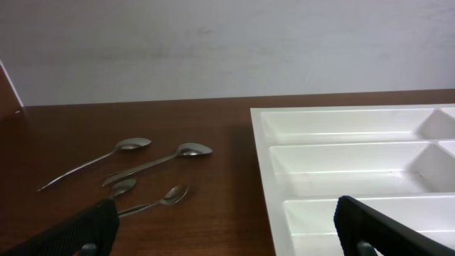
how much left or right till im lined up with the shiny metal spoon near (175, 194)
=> Left: 73 mm
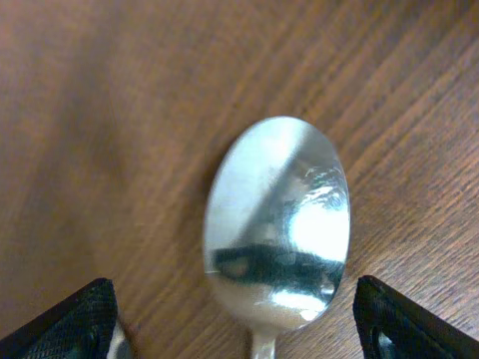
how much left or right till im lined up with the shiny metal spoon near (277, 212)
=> Right: 13 mm
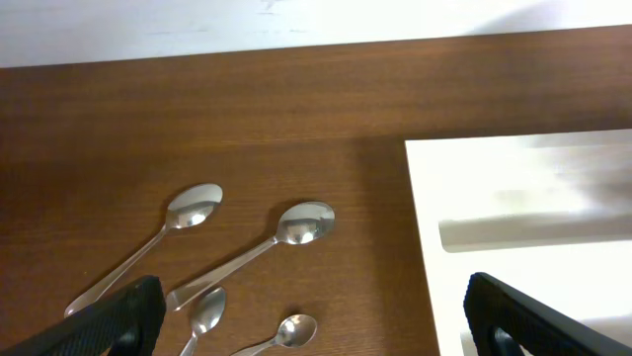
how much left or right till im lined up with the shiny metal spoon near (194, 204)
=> Left: 132 mm
